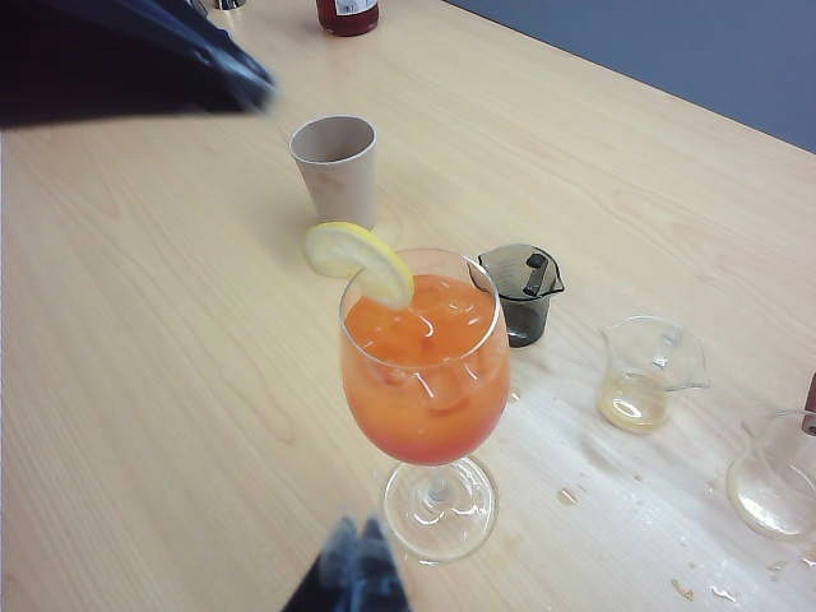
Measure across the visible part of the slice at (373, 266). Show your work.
Actual size ≈ 4.8 cm
Opposite edges: (306, 233), (413, 285)
Size in the image = √((413 − 306)² + (285 − 233)²) = 119 px
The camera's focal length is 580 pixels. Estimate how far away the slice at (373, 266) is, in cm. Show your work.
Distance from the camera = focal length × actual size / size in the image = 580 × 4.8 / 119 = 23.4 cm
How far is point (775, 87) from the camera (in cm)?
59.4
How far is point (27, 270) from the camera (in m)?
0.558
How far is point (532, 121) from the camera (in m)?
0.667
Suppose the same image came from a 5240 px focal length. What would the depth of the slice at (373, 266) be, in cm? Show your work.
Distance from the camera = focal length × actual size / size in the image = 5240 × 4.8 / 119 = 211.4 cm
